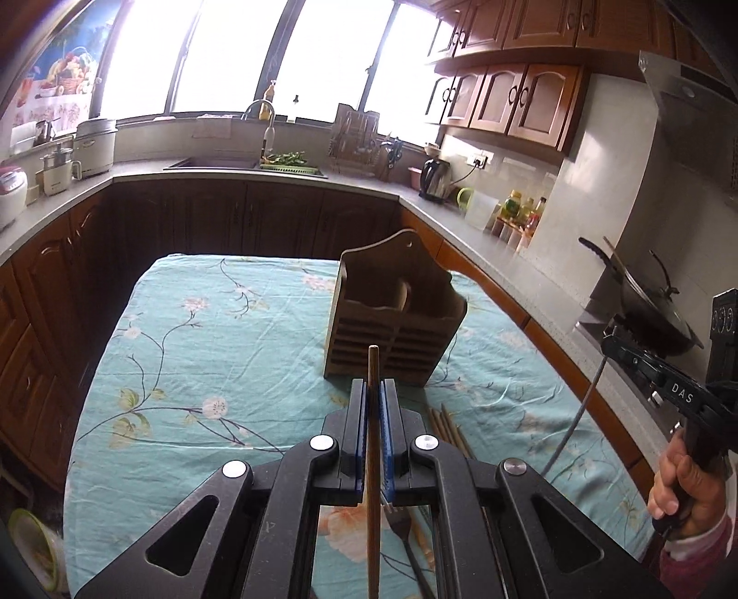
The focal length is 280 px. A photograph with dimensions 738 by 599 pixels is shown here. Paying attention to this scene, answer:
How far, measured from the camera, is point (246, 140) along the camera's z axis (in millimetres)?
1417

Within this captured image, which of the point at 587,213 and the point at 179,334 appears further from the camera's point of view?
the point at 587,213

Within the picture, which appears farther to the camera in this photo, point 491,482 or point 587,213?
point 587,213

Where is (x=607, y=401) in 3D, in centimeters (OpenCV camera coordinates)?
(50.8, 18.0, 46.1)

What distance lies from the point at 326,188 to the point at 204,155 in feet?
3.044

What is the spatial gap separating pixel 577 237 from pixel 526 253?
0.274 m

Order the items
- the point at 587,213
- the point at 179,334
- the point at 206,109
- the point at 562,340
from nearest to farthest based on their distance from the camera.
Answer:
the point at 179,334
the point at 562,340
the point at 587,213
the point at 206,109

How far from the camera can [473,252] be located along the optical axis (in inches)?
37.65

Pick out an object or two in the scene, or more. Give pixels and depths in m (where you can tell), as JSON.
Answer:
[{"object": "wok", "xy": [655, 314]}, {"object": "wooden utensil holder", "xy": [392, 323], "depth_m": 0.351}, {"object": "teal floral cloth", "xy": [208, 350], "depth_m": 0.375}, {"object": "fork", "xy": [404, 530], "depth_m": 0.240}, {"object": "wooden chopstick", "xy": [372, 461]}]

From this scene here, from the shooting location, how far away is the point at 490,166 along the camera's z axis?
5.242 feet

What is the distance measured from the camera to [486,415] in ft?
1.274

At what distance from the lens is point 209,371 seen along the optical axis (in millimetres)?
350

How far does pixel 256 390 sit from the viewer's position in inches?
13.92

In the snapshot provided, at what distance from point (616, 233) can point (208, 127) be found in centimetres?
209.4

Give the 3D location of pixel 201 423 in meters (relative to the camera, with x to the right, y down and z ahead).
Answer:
(-0.196, 0.124, 0.287)

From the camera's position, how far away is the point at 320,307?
1.732 ft

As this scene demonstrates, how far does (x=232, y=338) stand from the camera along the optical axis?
0.409 metres

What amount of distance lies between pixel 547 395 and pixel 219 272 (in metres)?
0.658
